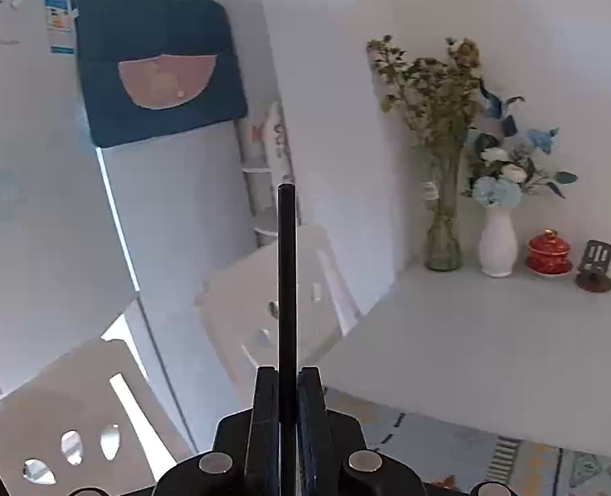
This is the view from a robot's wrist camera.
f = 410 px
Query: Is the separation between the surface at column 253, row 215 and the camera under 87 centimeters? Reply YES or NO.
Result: NO
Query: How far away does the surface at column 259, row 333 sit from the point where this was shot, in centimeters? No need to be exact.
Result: 73 centimeters
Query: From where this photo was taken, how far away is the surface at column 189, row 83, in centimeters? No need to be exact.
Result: 104 centimeters
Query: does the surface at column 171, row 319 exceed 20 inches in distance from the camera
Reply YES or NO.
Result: YES
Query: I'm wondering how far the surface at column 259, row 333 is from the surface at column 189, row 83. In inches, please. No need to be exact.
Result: 28 inches
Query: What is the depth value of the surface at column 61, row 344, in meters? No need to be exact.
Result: 0.75 meters
